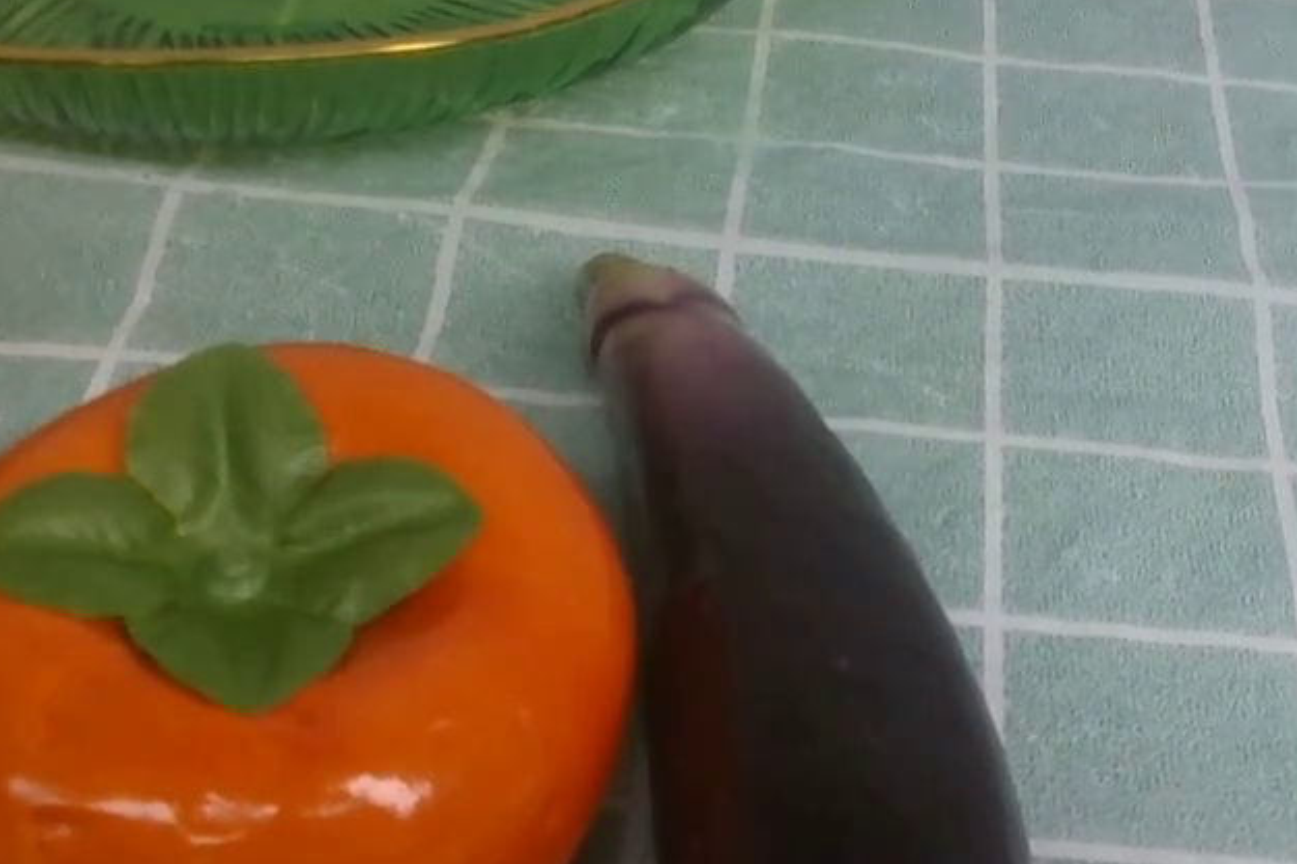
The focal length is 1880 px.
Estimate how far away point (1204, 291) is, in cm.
33.5
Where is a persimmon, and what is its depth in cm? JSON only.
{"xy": [245, 688], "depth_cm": 18.0}
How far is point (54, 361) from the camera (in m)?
0.296
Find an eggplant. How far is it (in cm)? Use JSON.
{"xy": [844, 854], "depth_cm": 18.3}
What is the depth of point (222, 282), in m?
0.313
